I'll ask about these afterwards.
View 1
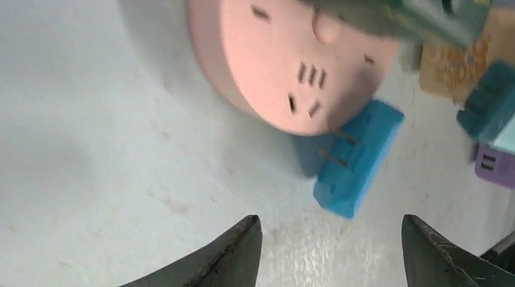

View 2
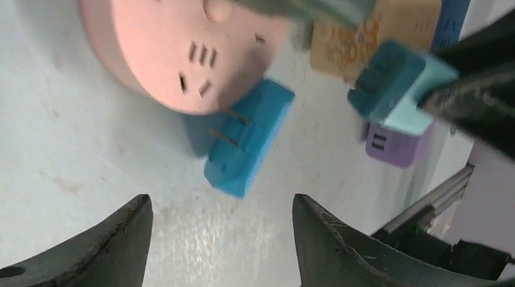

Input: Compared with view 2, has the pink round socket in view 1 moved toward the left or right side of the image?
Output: right
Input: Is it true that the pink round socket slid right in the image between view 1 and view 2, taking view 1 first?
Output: no
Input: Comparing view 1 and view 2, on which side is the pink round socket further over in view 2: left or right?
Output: left
